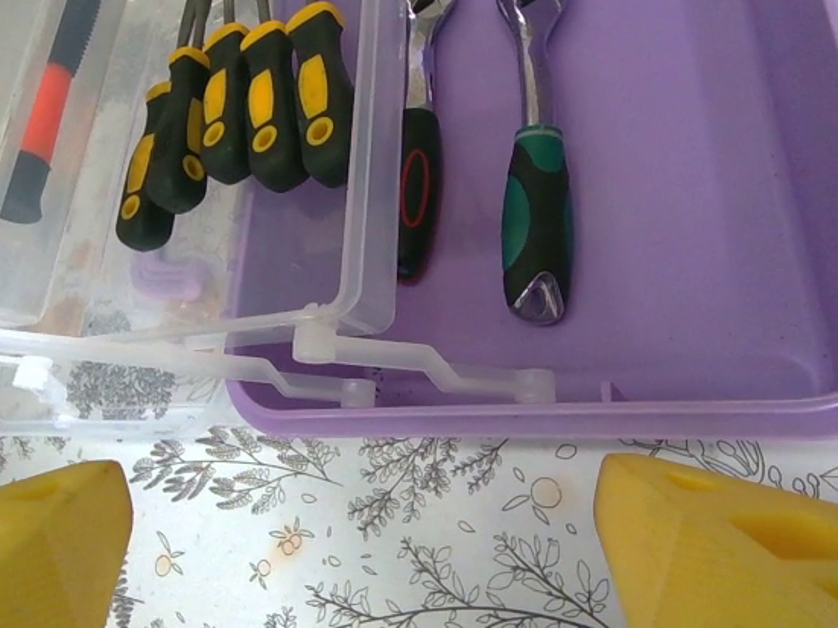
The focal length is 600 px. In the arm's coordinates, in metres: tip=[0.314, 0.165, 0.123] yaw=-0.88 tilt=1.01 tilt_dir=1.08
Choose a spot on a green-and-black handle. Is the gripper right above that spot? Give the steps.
Green-and-black handle: at (534, 218)
Spot straight below the gripper: (548, 518)
Offset right in the image ≈ 0.016 m (measured parallel to the ground, though from here the point appears left of the landing spot)
Offset up in the image ≈ 0.087 m
Image right, in the arm's axes = (cos(yaw), sin(yaw)) = (cos(-0.88), sin(-0.88)) = (0.637, -0.771)
Image up, in the arm's axes = (-sin(yaw), cos(yaw)) = (0.771, 0.637)
Move = offset right × image right + offset up × image up = 0.016 × (0.637, -0.771) + 0.087 × (0.771, 0.637) = (0.077, 0.043) m
New position = tip + move = (0.314, 0.165) + (0.077, 0.043) = (0.391, 0.208) m
Distance to move = √(0.077² + 0.043²) = 0.088 m
Lined up (within 0.02 m)? 0.088 ≥ 0.02, so no
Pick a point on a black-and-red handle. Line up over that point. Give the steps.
Black-and-red handle: at (415, 187)
Spot straight below the gripper: (548, 518)
Offset right in the image ≈ -0.024 m
Offset up in the image ≈ 0.113 m
Image right, in the arm's axes = (cos(yaw), sin(yaw)) = (cos(-0.88), sin(-0.88)) = (0.637, -0.771)
Image up, in the arm's axes = (-sin(yaw), cos(yaw)) = (0.771, 0.637)
Move = offset right × image right + offset up × image up = -0.024 × (0.637, -0.771) + 0.113 × (0.771, 0.637) = (0.072, 0.090) m
New position = tip + move = (0.314, 0.165) + (0.072, 0.090) = (0.386, 0.255) m
Distance to move = √(0.072² + 0.090²) = 0.115 m
Lined up before the move (within 0.02 m)? 0.115 ≥ 0.02, so no
